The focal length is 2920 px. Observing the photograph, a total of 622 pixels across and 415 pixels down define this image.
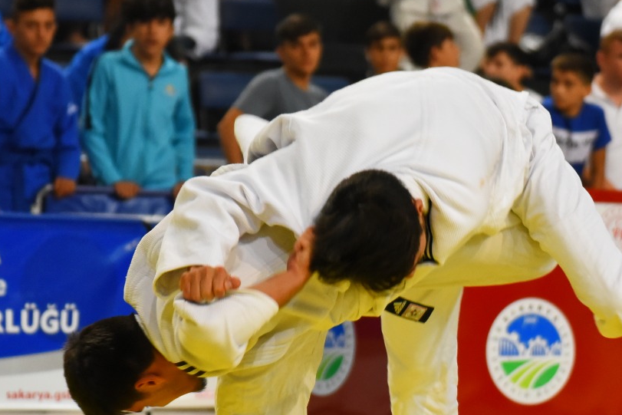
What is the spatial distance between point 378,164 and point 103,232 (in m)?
7.20

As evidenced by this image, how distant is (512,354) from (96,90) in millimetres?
3348

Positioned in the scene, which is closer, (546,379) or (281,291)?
(281,291)

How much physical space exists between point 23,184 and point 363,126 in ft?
27.3

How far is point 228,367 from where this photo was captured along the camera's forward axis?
20.2ft

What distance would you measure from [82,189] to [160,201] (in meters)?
0.42

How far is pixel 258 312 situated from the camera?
5952mm

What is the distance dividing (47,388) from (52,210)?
5.16 ft

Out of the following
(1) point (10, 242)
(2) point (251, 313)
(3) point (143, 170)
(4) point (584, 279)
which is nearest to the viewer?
(2) point (251, 313)

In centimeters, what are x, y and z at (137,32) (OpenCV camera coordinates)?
(-93, -94, 1570)

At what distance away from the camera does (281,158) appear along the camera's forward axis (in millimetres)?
6593

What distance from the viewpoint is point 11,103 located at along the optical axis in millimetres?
14673

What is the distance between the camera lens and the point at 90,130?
51.8 feet

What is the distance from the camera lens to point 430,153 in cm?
660

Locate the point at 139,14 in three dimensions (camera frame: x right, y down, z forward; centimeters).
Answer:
(-92, -103, 1566)

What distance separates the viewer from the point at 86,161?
17.3 meters

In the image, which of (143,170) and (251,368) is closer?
(251,368)

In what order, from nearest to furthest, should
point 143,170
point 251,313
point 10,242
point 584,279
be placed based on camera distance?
1. point 251,313
2. point 584,279
3. point 10,242
4. point 143,170

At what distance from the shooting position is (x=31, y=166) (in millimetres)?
14884

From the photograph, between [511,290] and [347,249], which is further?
[511,290]

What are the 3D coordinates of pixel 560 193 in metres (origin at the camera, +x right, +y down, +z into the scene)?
(0.61, -0.03, 7.17)

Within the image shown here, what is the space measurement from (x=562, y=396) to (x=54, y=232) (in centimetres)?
250

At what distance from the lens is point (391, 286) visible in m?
6.23
